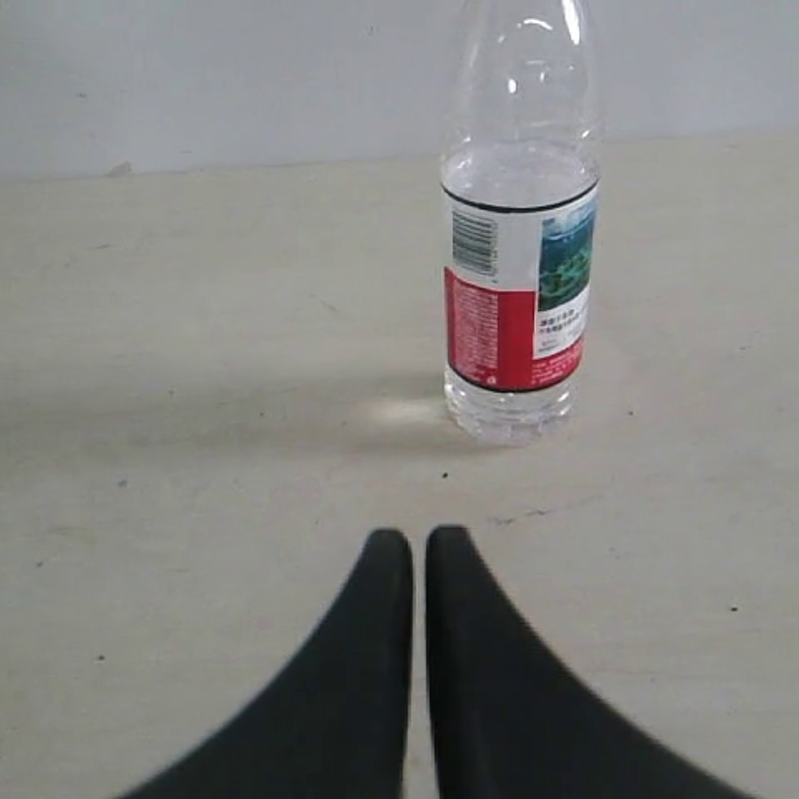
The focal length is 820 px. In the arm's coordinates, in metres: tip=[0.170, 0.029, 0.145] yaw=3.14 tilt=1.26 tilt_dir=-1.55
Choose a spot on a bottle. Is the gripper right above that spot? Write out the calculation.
Bottle: at (521, 283)
Going straight down, the gripper lands: below the picture
Gap right in the picture ~ 0.038 m
Gap up in the picture ~ 0.204 m
Picture right, in the arm's axes = (cos(yaw), sin(yaw)) = (cos(3.14), sin(3.14)) = (-1.000, 0.002)
Picture up, in the arm's axes = (-sin(yaw), cos(yaw)) = (-0.002, -1.000)
Move = gap right * picture right + gap up * picture up = 0.038 * (-1.000, 0.002) + 0.204 * (-0.002, -1.000) = (-0.038, -0.204) m
Target = tip + move = (0.170, 0.029) + (-0.038, -0.204) = (0.132, -0.175) m
Length of the move = sqrt((-0.038)**2 + (-0.204)**2) = 0.208 m
Lined up (within 0.02 m)? 0.208 >= 0.02, so no
